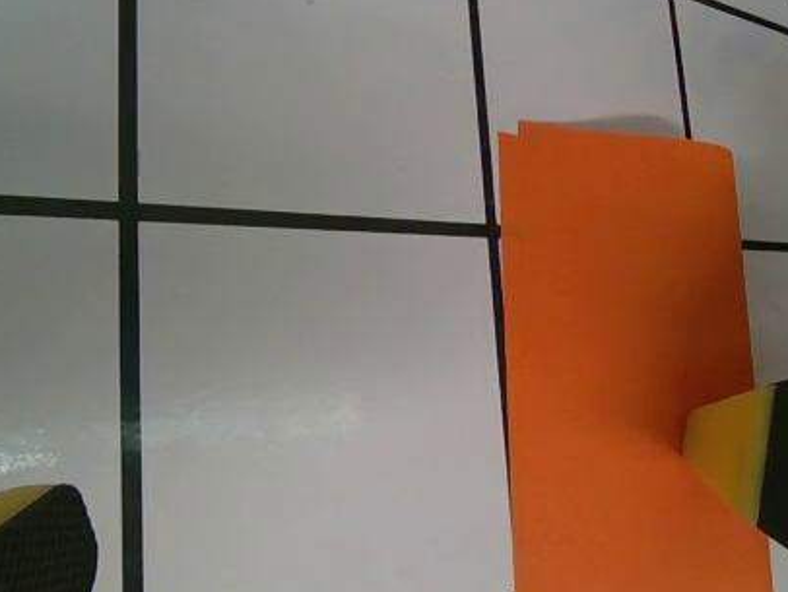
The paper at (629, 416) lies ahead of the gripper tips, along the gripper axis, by 12.4 centimetres.
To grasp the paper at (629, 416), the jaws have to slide right.
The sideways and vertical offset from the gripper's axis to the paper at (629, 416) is 5.4 centimetres to the right and 8.4 centimetres down.
